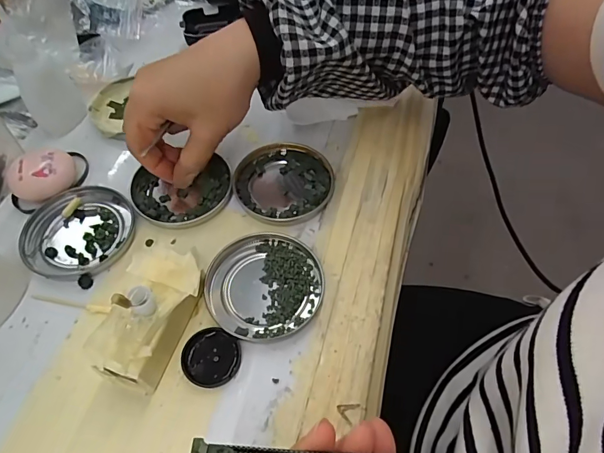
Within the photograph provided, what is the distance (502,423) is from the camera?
0.258 metres

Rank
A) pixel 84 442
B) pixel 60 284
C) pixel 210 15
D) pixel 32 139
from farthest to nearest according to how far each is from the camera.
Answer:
pixel 210 15 → pixel 32 139 → pixel 60 284 → pixel 84 442

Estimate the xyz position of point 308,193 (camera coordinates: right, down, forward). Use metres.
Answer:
(0.005, -0.026, 0.332)

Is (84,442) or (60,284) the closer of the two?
(84,442)

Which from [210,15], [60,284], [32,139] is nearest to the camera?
[60,284]

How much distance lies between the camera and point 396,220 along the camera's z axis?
0.324 meters

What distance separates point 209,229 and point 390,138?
0.176 m

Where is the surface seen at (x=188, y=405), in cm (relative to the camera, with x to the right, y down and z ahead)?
(-6.8, 10.7, 25.0)

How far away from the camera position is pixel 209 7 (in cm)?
47.7

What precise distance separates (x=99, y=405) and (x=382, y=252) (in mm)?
208

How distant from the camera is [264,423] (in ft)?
0.796

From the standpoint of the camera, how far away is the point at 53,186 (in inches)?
12.76

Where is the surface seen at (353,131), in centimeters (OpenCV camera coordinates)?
(4.6, -8.5, 37.5)

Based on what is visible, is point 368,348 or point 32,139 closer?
point 368,348

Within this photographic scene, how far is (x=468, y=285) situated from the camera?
3.720ft

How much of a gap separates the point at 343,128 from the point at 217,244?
15.7cm

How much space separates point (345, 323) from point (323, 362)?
0.030 metres

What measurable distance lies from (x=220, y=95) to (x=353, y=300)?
0.542ft

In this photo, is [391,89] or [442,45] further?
[391,89]

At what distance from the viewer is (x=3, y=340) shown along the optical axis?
0.895 ft

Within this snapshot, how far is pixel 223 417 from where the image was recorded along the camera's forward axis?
24.6 cm

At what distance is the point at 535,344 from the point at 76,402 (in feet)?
0.860

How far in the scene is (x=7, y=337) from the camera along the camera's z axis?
0.273 meters
